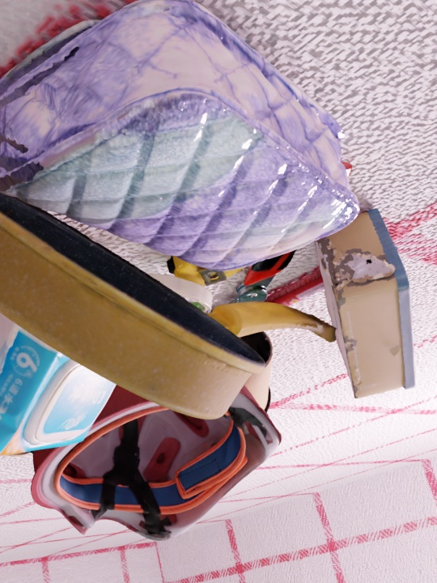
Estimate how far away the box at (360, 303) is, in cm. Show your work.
Edge pixels: (360, 212), (395, 389)
Actual size ≈ 15.4 cm
Size in the image = √((395 - 360)² + (389 - 212)²) = 180 px
Focal length ≈ 740 px
Depth = focal length · actual size / size in the image = 740 · 15.4 / 180 = 63.3 cm
